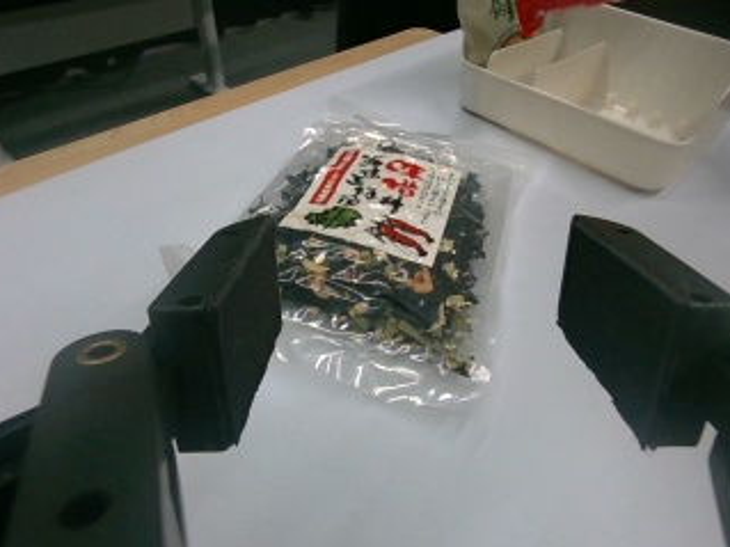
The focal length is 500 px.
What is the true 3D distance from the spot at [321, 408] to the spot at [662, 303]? 200 mm
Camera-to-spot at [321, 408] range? 252 mm
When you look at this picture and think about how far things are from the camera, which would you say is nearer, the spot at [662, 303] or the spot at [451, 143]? The spot at [662, 303]
